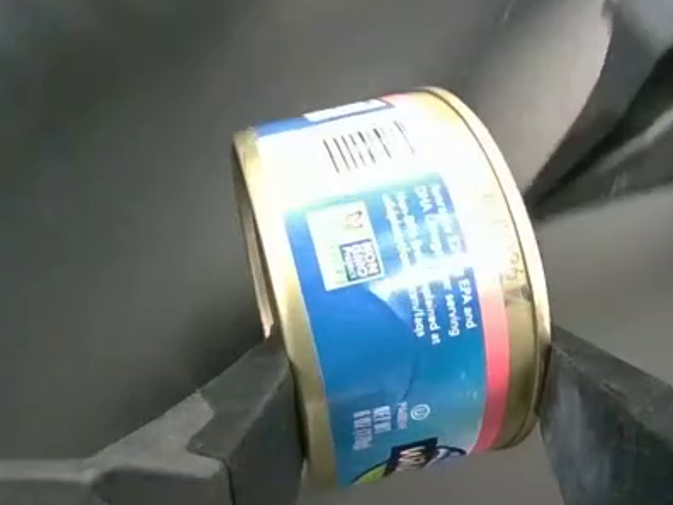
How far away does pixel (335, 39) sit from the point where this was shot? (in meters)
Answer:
~0.262 m.
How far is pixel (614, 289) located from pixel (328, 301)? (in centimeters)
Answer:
~22.6 cm.
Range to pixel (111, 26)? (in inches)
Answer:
~9.5 in.
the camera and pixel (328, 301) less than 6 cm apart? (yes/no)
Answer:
No.
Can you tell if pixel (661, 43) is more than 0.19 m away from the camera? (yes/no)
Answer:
No.
